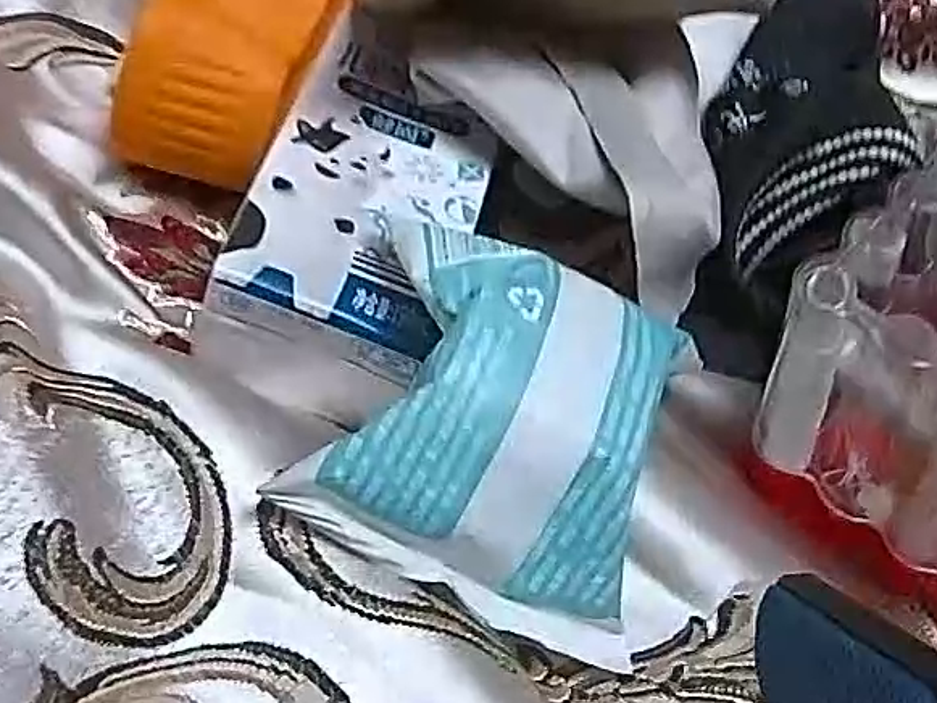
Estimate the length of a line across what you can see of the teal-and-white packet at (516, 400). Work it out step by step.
True span: about 6.1 cm
Edges: (446, 567), (572, 271)
Span in pixels = sqrt((572 - 446)^2 + (567 - 271)^2) = 322 px
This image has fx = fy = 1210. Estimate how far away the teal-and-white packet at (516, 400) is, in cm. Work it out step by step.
Distance from the camera = focal length * true span / span in pixels = 1210 * 6.1 / 322 = 22.9 cm
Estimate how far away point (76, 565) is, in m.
0.210
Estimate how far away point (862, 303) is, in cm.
22.3
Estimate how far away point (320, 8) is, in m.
0.315
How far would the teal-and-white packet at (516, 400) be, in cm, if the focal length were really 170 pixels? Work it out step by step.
Distance from the camera = focal length * true span / span in pixels = 170 * 6.1 / 322 = 3.2 cm
